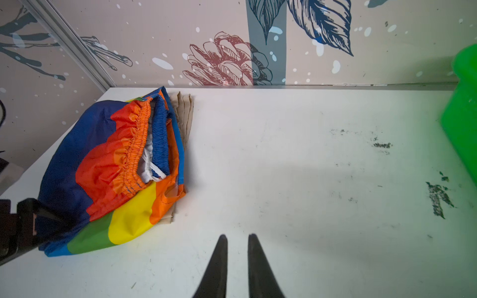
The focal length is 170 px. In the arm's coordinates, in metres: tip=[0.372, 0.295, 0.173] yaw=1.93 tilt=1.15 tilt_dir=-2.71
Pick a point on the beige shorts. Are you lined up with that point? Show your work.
Beige shorts: pixel (184, 113)
Spot straight below the gripper: (257, 269)
Gap right in the image ≈ -0.159 m
Gap up in the image ≈ 0.311 m
Image right, in the arm's axes = (cos(yaw), sin(yaw)) = (cos(1.93), sin(1.93)) = (-0.352, 0.936)
Image up, in the arm's axes = (-sin(yaw), cos(yaw)) = (-0.936, -0.352)
Move = gap right × image right + gap up × image up = -0.159 × (-0.352, 0.936) + 0.311 × (-0.936, -0.352) = (-0.235, -0.258) m
New position = tip + move = (0.372, 0.295) + (-0.235, -0.258) = (0.137, 0.037) m
Distance to move = √((-0.235)² + (-0.258)²) = 0.349 m
Lined up (within 0.02 m)? 0.349 ≥ 0.02, so no
